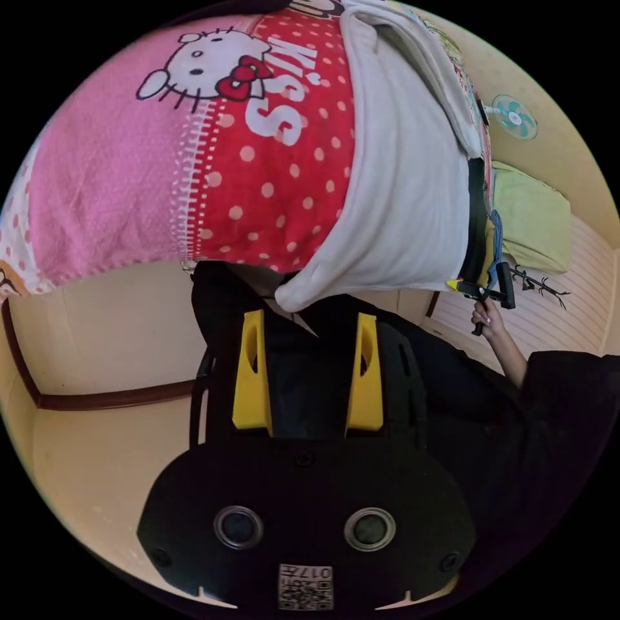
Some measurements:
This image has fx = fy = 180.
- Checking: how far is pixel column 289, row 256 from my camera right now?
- about 6.6 inches
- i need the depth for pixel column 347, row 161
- about 4.5 inches
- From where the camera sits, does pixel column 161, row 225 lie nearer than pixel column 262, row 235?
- yes
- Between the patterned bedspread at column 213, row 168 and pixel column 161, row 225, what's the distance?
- about 2.0 inches
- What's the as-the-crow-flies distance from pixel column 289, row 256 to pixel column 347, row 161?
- about 4.0 inches
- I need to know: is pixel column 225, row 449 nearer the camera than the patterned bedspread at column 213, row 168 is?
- yes
